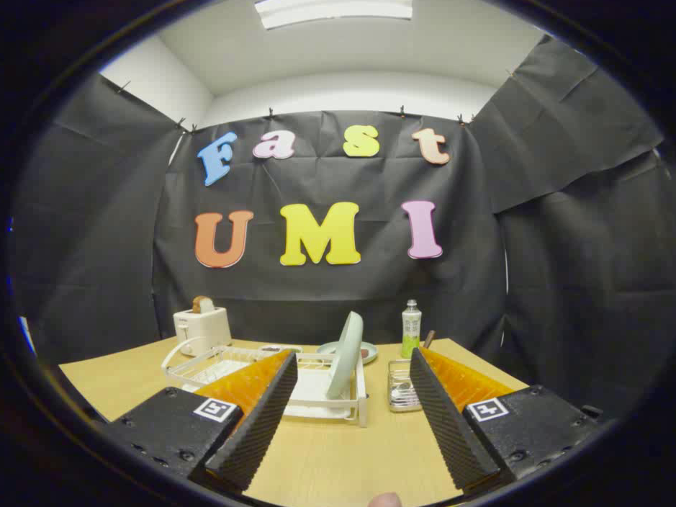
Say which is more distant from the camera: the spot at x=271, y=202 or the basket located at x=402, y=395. The spot at x=271, y=202.
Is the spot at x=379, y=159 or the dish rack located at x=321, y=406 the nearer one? The dish rack located at x=321, y=406.
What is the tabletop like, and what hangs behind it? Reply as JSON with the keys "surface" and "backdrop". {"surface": "light wood-coloured tabletop", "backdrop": "black cloth"}
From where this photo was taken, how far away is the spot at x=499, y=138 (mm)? 813 millimetres.
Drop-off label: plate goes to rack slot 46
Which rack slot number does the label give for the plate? The label gives rack slot 46 for the plate.
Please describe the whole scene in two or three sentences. A wide-angle view shows a table with a white toaster holding bread, a white wire rack with a pale green dish standing in it, and a clear bottle with a green lower part. Black cloth covers the walls behind, with colourful letters spelling "Fast UMI". Two gripper fingers with orange parts reach in from the left and right.
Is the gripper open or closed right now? It is open.
